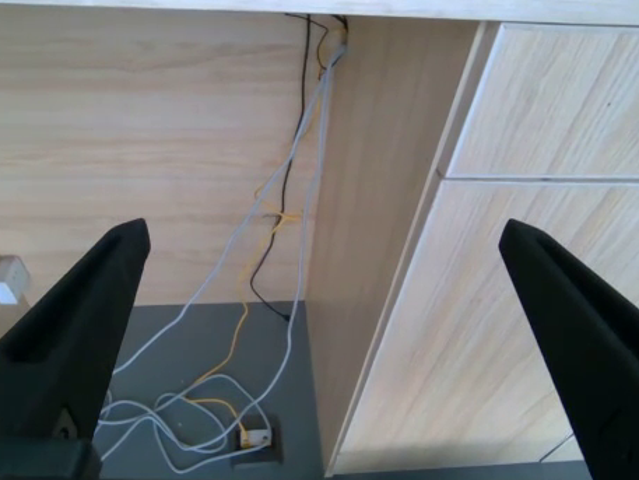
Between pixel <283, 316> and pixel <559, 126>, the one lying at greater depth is pixel <283, 316>.
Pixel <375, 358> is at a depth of 24 in.
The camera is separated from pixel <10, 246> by 41 in.
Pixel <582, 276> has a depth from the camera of 4 in.
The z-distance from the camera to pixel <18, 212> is 38 in.
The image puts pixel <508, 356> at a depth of 25 in.
